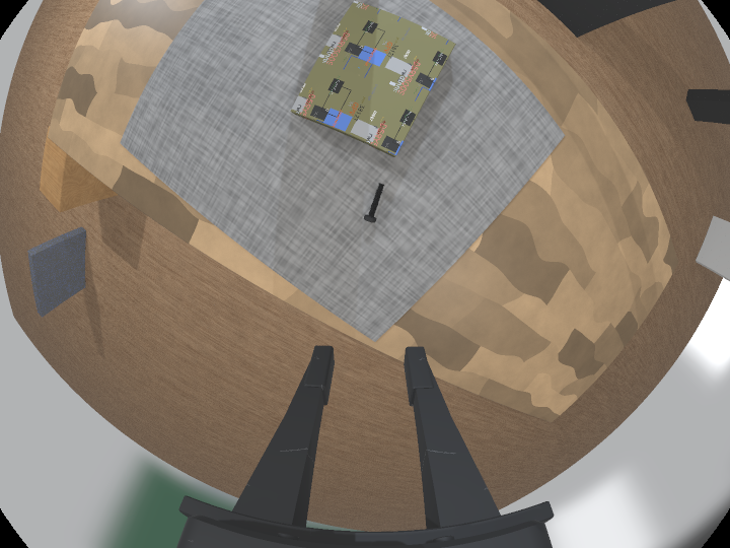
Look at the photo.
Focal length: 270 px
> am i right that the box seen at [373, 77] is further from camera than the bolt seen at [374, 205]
no
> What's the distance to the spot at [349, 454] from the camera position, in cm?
I'd say 189.5 cm.
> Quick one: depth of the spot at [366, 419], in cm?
Somewhere near 169.1 cm.
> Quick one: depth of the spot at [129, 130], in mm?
Looks like 266 mm.
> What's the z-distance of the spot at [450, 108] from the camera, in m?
Estimated at 0.271 m.
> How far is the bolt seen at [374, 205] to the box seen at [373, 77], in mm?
About 150 mm apart.
